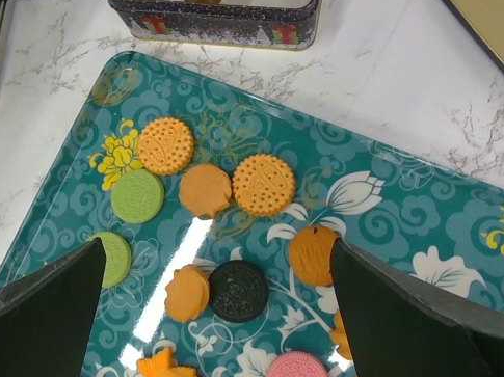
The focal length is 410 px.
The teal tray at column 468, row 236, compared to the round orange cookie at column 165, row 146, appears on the right side in the image.
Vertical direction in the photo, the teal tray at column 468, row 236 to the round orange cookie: up.
